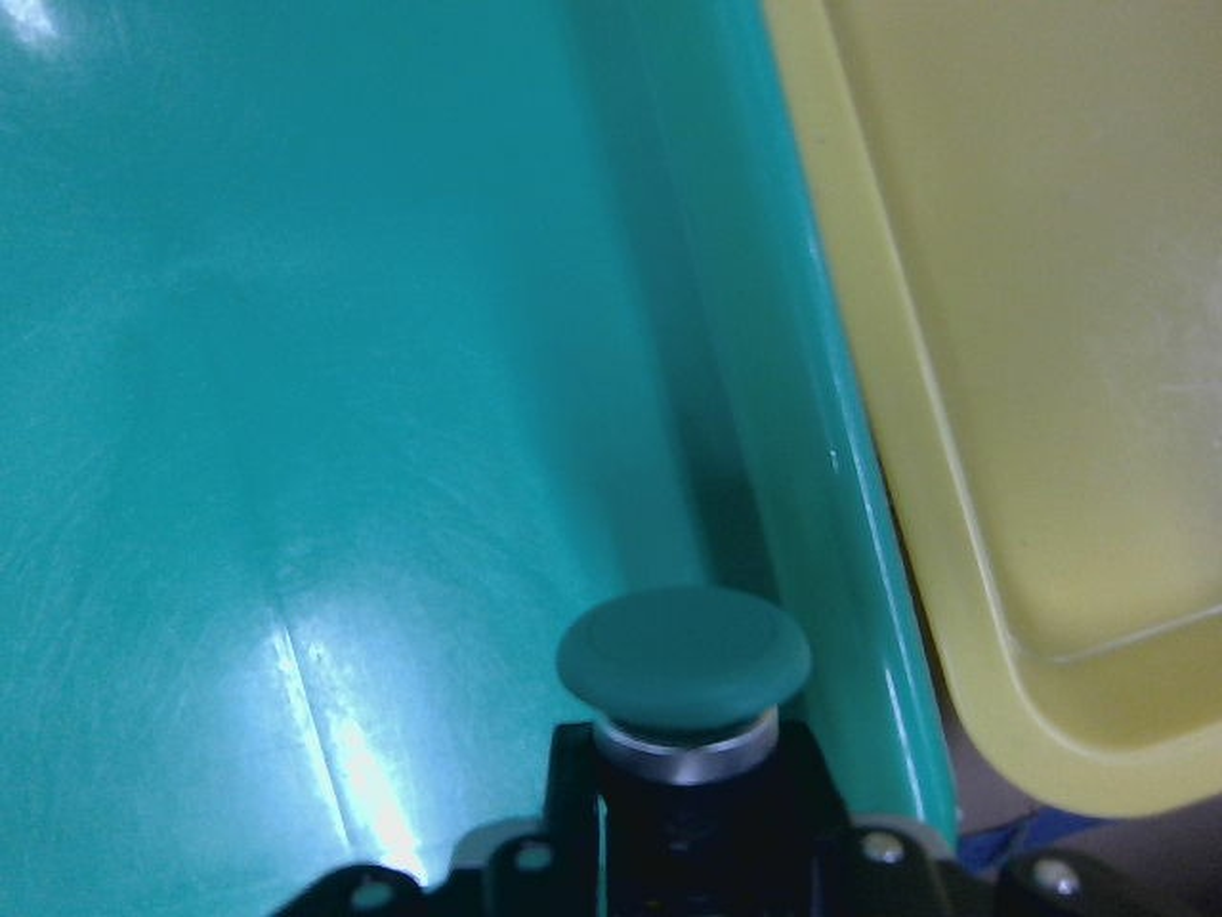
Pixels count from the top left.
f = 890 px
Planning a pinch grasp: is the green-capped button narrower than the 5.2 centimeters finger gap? Yes
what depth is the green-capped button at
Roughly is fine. The depth is 14 centimeters.
